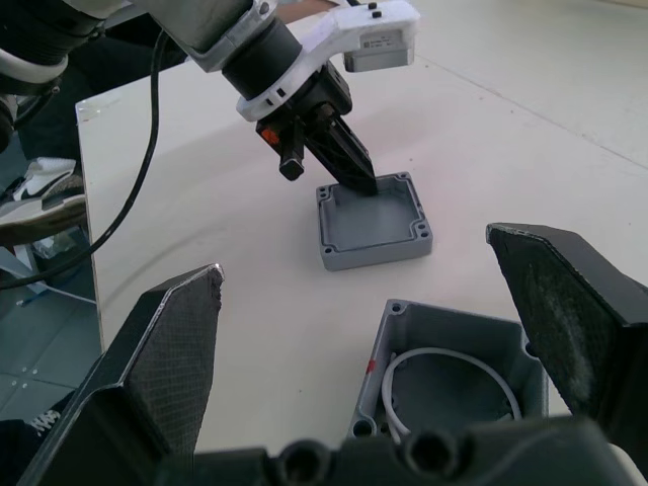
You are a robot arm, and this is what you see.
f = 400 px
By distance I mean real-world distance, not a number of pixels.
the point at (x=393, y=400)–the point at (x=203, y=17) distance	22 centimetres
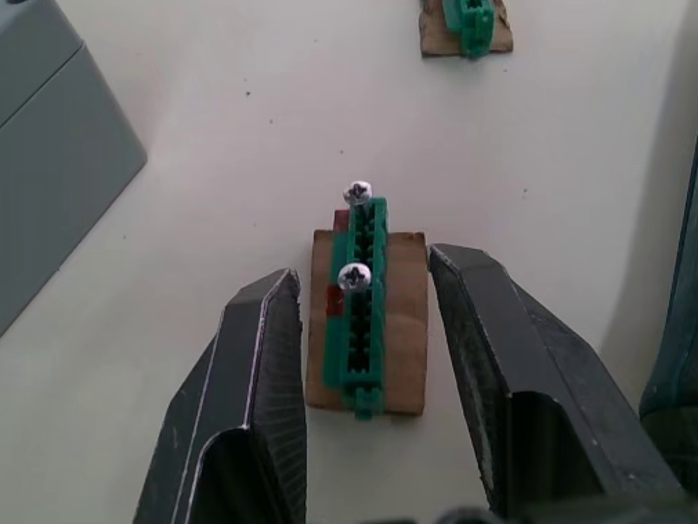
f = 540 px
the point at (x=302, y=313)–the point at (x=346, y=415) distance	2 centimetres
